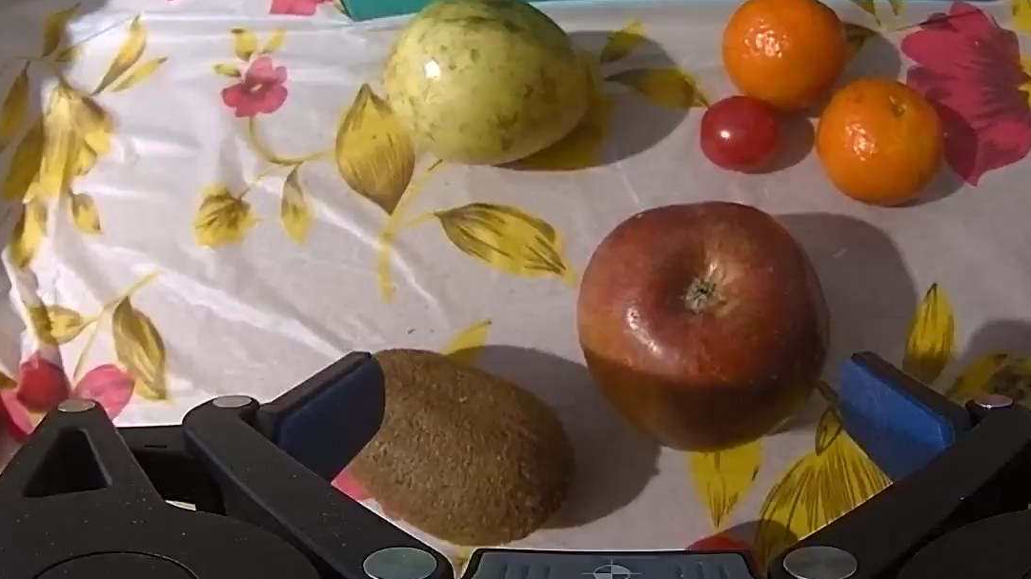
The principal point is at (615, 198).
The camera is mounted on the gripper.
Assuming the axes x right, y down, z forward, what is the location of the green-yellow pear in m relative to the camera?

-0.034, -0.032, 0.205

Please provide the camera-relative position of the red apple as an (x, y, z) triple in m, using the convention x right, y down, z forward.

0.023, 0.033, 0.167

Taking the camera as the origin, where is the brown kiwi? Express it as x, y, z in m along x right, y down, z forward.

-0.036, 0.067, 0.170

